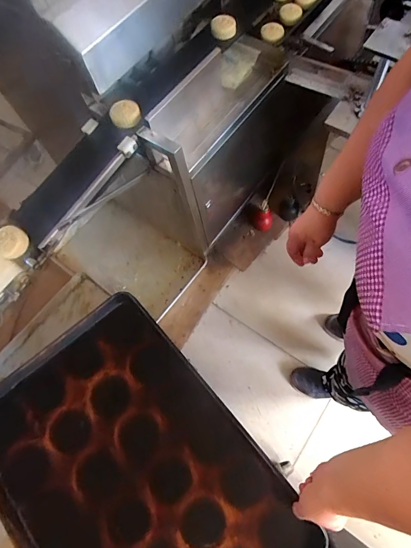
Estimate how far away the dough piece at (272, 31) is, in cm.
104.9
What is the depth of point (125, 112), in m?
0.828
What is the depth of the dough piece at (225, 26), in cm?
99.1
